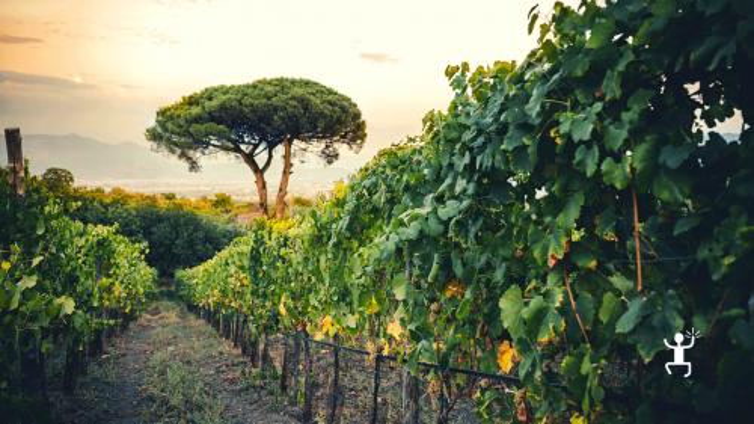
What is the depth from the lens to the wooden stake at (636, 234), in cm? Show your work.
Edges: (634, 188), (639, 292)
Actual span parallel to the image plane ≈ 33.2 cm
Span in the image = √((639 - 634)² + (292 - 188)²) = 104 px
Focal length ≈ 560 px
Distance from the camera = focal length × actual span / span in the image = 560 × 33.2 / 104 = 178.8 cm
